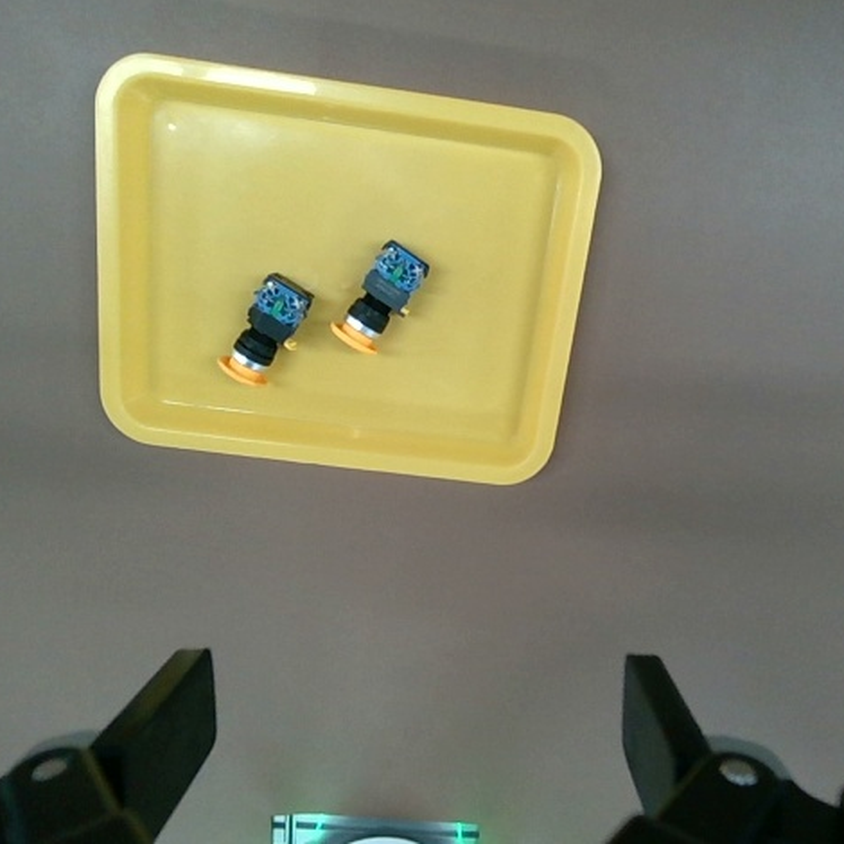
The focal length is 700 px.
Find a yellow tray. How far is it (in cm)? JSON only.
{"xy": [243, 175], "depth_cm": 48.6}
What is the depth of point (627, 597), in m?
0.594
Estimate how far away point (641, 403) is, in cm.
54.4
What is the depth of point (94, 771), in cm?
10.3
